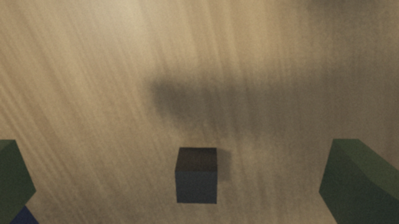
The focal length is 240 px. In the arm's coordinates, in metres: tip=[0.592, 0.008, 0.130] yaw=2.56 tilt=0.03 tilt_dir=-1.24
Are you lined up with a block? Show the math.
Block: at (196, 175)
Spot straight below the gripper: (191, 86)
Gap right in the picture ≈ 0.003 m
Gap up in the picture ≈ -0.050 m
Picture right, in the arm's axes = (cos(yaw), sin(yaw)) = (cos(2.56), sin(2.56)) = (-0.836, 0.549)
Picture up, in the arm's axes = (-sin(yaw), cos(yaw)) = (-0.549, -0.836)
Move = gap right × picture right + gap up × picture up = 0.003 × (-0.836, 0.549) + (-0.050) × (-0.549, -0.836) = (0.025, 0.043) m
Target = tip + move = (0.592, 0.008) + (0.025, 0.043) = (0.617, 0.051) m
Distance to move = √(0.025² + 0.043²) = 0.050 m
Lined up (within 0.02 m)? 0.050 ≥ 0.02, so no
